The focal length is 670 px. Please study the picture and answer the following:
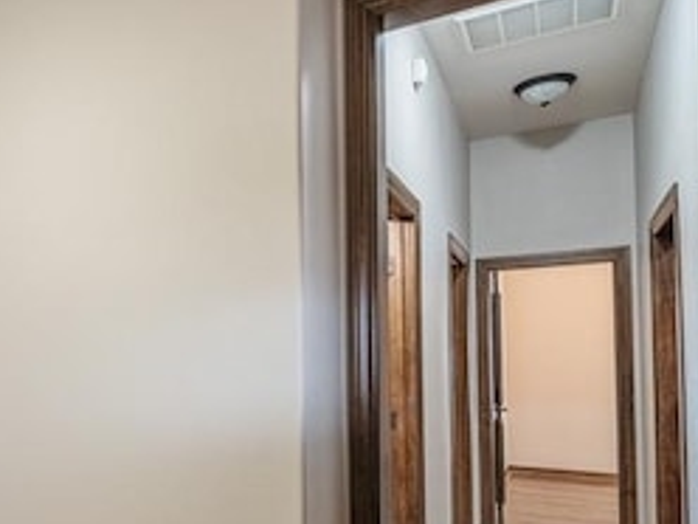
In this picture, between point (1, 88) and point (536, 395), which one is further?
point (536, 395)

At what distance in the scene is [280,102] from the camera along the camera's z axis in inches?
68.9

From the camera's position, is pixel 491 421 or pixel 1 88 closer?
pixel 1 88

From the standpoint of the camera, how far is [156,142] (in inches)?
73.5

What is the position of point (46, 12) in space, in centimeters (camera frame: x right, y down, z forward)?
(-97, -81, 207)

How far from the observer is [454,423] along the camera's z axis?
4.78m

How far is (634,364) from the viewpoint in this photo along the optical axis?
507 centimetres

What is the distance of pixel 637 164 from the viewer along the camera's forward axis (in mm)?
5200

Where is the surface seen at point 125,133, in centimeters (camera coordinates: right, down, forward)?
(-66, -38, 191)

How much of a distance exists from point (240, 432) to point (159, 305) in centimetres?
42

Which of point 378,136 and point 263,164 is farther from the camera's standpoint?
point 378,136

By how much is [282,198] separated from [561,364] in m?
7.62

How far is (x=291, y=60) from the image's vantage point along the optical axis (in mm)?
1763

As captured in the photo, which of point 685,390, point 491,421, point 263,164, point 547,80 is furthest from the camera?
point 491,421

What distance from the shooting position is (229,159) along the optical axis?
178cm

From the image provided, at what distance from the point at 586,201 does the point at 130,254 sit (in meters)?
4.35

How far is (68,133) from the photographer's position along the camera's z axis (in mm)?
1980

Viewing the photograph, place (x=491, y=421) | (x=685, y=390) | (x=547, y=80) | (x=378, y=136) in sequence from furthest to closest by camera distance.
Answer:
(x=491, y=421), (x=547, y=80), (x=685, y=390), (x=378, y=136)

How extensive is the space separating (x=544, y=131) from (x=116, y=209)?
445 centimetres

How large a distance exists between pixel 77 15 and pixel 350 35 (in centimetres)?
82

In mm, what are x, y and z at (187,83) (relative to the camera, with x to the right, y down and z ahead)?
(-459, -486, 1859)

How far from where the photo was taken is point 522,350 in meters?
8.95

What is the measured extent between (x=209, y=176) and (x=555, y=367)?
762 centimetres
